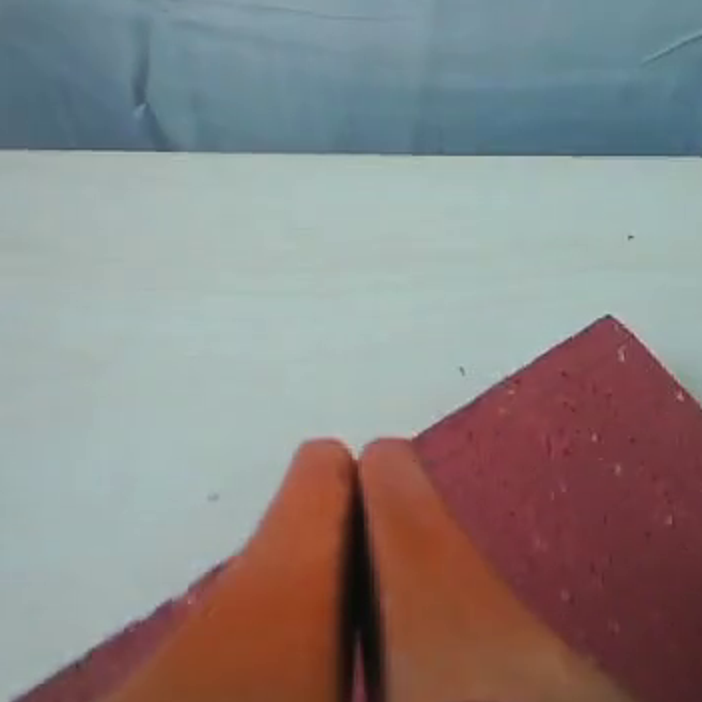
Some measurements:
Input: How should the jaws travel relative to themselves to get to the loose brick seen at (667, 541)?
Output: right 7.3 cm, then down 7.1 cm, then forward 9.2 cm
